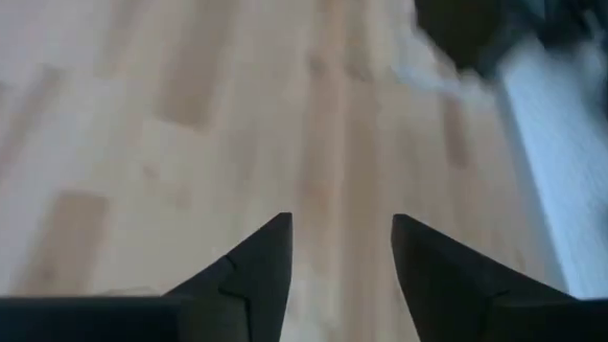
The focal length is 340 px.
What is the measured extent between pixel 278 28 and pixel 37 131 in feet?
0.824

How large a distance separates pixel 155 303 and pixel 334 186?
0.942 ft

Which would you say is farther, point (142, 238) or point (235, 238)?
point (235, 238)

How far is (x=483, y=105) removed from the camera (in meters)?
0.443

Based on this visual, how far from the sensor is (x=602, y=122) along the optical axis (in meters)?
0.258

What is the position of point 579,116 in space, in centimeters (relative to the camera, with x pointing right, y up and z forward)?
(21.2, 4.2, 25.2)

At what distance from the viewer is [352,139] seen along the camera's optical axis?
349mm

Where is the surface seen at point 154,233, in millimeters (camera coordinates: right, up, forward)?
(-111, -47, 253)

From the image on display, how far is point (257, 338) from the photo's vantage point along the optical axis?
6.6 centimetres

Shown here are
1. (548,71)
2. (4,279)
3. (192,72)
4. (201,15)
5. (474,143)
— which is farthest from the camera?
(474,143)

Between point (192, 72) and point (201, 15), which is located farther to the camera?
point (201, 15)

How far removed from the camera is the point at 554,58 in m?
0.281

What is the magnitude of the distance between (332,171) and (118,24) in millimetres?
245

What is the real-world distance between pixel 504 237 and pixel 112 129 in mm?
396

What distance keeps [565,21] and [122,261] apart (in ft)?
1.292

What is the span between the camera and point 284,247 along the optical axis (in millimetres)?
87

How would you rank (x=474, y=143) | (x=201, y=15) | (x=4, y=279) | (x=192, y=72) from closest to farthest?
1. (x=4, y=279)
2. (x=192, y=72)
3. (x=201, y=15)
4. (x=474, y=143)

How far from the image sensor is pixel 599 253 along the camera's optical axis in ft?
0.643

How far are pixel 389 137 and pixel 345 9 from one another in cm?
19.0

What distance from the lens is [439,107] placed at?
0.414m

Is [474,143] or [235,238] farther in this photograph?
[474,143]

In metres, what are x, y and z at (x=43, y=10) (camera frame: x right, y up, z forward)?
(-0.231, 0.142, 0.301)

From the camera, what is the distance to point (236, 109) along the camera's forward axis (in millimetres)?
321
